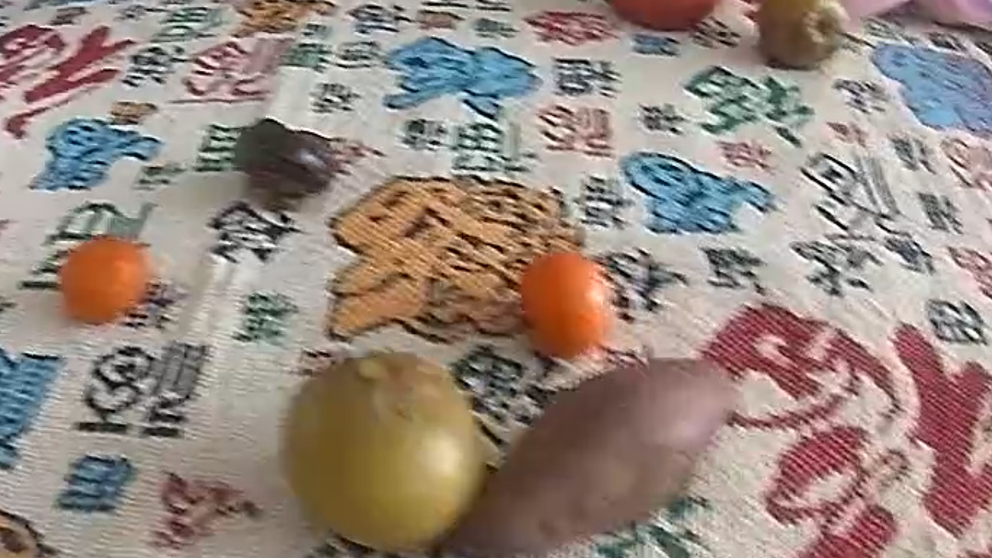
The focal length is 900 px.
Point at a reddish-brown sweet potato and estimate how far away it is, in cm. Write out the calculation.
Pixel: (615, 446)
Edges: (555, 399), (622, 526)
Size in the image = sqrt((622 - 555)**2 + (526 - 399)**2) = 144 px
True size ~ 3.7 cm
Depth = focal length * true size / size in the image = 900 * 3.7 / 144 = 23.1 cm
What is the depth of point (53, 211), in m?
0.351
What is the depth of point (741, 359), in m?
0.279
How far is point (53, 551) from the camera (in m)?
0.239
